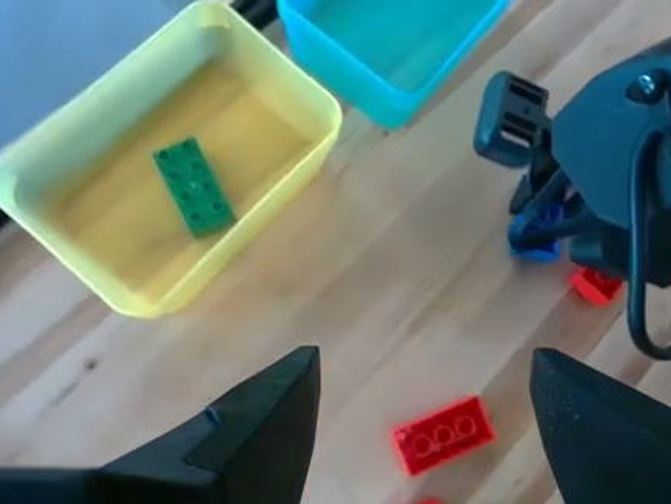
Operator: Would lifting the red block located at (453, 431) straight up in the picture leave it on the right side of the image?
Robot: yes
Operator: If a plate must go to the right of both the red block located at (453, 431) and the green block located at (183, 164) in the image, which one must it go beside, the green block located at (183, 164) or the red block located at (453, 431)?
Robot: the red block
